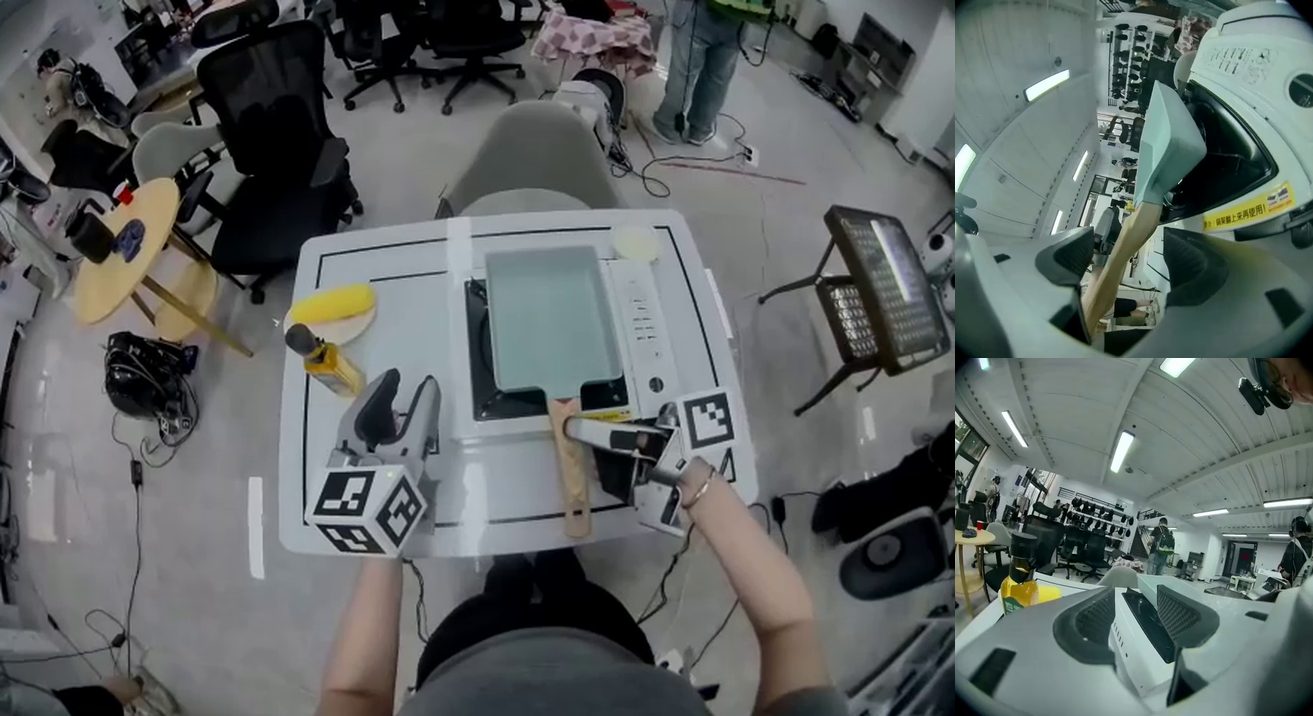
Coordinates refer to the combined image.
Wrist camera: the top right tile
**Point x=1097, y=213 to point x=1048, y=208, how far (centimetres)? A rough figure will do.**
222 cm

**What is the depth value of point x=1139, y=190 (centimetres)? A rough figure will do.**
20 cm

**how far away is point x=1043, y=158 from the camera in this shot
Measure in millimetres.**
1831 mm

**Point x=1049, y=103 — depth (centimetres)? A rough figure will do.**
149 cm

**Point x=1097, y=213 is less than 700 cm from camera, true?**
yep

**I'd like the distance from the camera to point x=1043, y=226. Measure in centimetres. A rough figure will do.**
186 cm

